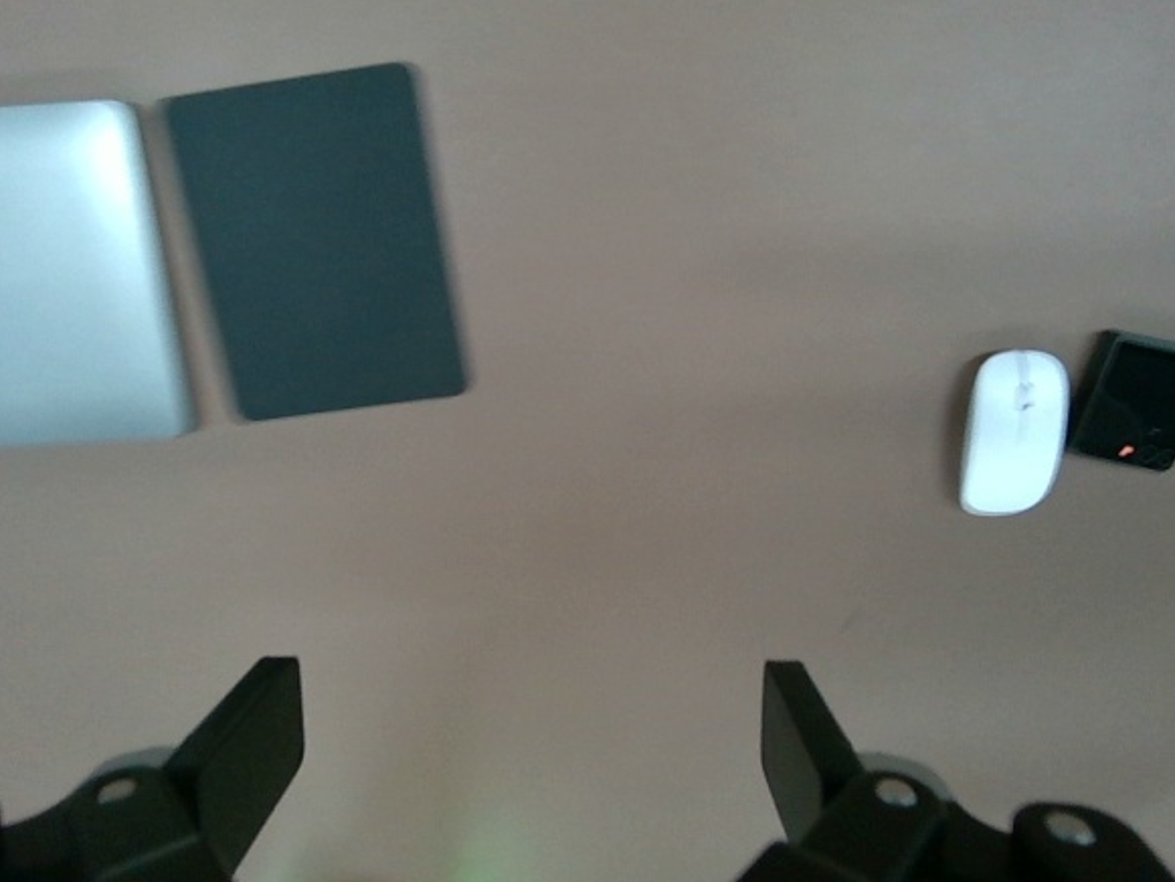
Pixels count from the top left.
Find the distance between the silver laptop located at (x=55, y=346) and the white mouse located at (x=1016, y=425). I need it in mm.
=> roughly 622 mm
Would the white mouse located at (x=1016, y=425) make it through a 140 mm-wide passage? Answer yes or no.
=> yes
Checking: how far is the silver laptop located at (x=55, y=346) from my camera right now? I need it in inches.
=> roughly 19.8 in
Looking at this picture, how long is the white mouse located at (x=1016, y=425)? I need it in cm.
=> roughly 11.1 cm
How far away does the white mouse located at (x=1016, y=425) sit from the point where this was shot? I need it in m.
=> roughly 0.499 m
